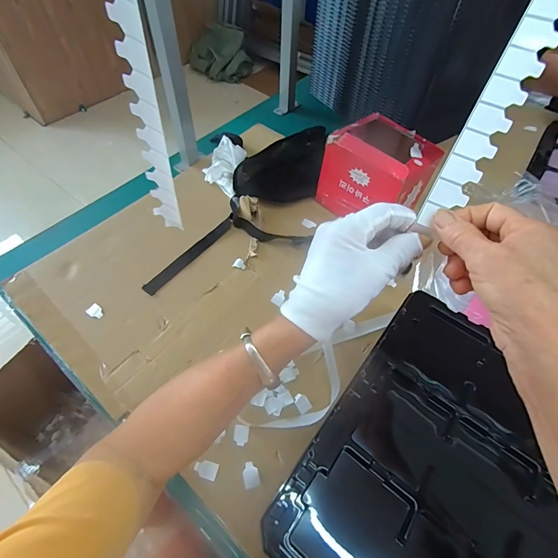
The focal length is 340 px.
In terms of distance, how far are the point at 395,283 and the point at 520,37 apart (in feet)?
1.252

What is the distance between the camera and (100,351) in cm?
47.6

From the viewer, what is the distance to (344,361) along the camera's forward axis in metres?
0.490

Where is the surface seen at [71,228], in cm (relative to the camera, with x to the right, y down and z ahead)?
(-38.4, -9.3, 61.6)

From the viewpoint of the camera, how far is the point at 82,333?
0.489m

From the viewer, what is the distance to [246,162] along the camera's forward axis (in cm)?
69.2

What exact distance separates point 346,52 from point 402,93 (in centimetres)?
18.6

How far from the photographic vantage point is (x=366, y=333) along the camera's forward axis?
521 mm

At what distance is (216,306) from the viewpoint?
537mm

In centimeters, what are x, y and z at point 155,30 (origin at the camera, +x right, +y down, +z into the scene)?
(-19.2, -38.5, 50.8)

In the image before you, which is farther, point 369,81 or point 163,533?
point 369,81

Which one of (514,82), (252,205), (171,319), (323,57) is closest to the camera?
(514,82)

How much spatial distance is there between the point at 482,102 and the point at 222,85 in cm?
220.3

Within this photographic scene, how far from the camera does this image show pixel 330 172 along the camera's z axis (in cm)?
59.0

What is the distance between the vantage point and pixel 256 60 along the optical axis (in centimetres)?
224.1

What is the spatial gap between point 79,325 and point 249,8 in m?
2.358

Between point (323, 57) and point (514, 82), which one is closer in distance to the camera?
point (514, 82)

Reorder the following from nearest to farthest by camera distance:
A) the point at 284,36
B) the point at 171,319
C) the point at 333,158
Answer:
the point at 171,319 → the point at 333,158 → the point at 284,36

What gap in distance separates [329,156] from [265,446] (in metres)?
0.447

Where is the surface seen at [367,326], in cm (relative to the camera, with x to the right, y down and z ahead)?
(13.2, 7.1, 52.6)

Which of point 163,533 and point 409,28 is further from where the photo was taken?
point 409,28

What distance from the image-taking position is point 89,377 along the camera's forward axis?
1.486 feet

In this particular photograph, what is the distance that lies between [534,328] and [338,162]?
42.9 cm
